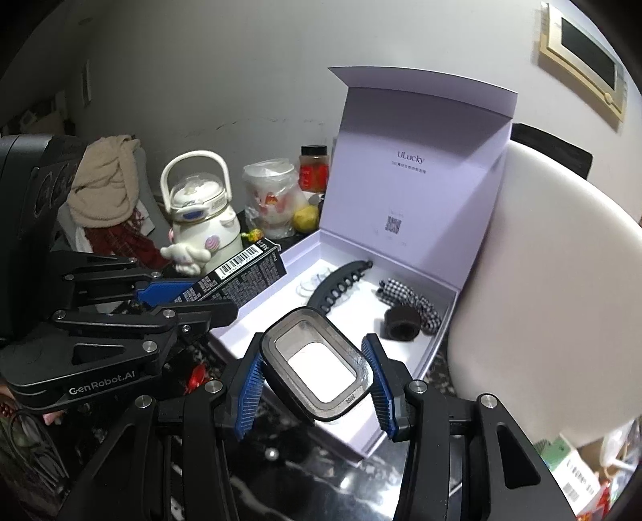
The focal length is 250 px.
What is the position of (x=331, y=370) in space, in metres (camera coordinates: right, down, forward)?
(0.005, 0.035, 0.084)

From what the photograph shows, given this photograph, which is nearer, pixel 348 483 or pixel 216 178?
pixel 348 483

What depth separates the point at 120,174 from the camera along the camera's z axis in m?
0.640

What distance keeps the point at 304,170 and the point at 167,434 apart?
20.99 inches

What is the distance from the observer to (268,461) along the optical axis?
18.2cm

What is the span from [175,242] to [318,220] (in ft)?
0.818

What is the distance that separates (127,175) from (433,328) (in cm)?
101.8

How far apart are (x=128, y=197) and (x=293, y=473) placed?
0.962m

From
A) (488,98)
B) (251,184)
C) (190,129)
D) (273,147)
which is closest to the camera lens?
(488,98)

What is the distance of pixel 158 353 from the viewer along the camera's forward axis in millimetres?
87

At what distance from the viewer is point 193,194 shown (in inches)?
10.64

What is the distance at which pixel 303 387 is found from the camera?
78 millimetres

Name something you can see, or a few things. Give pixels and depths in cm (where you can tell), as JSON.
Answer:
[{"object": "red-lidded jar", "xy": [313, 168], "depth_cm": 50.5}, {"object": "bagged cup", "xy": [273, 200], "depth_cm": 41.5}, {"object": "dark ring", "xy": [401, 325]}, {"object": "carton", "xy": [245, 277], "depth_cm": 15.2}, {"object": "checkered scrunchie", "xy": [409, 299], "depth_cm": 29.7}]

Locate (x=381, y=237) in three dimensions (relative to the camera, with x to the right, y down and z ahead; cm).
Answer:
(8.6, -4.8, 31.6)

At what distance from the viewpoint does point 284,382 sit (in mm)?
80

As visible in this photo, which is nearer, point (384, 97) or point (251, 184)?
point (384, 97)

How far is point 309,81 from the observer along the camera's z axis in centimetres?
43.1

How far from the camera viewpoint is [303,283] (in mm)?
362
